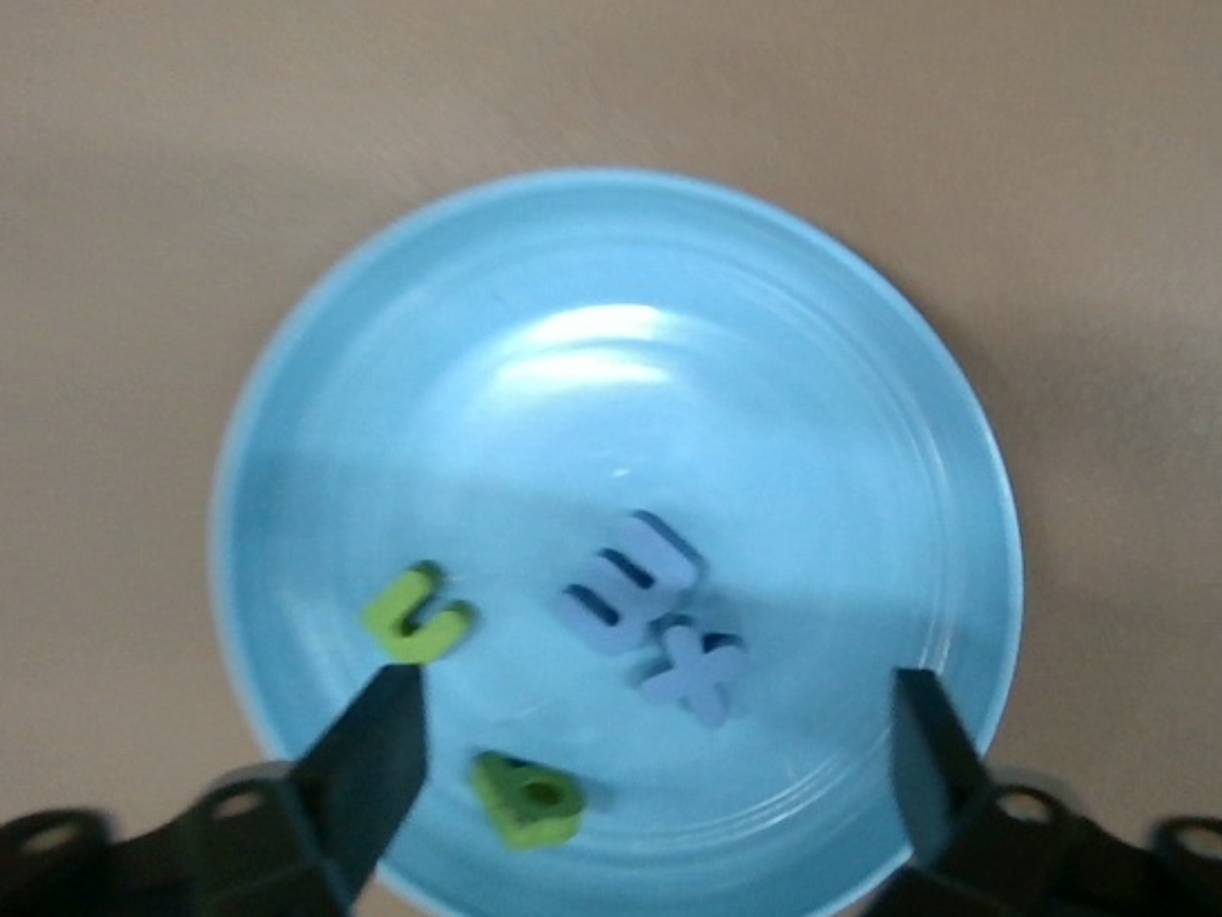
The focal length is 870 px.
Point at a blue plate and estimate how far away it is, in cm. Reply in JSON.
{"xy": [567, 351], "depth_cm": 22.5}
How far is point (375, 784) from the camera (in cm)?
12.9
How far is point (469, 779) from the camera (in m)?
0.238
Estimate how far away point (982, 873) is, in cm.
9.1
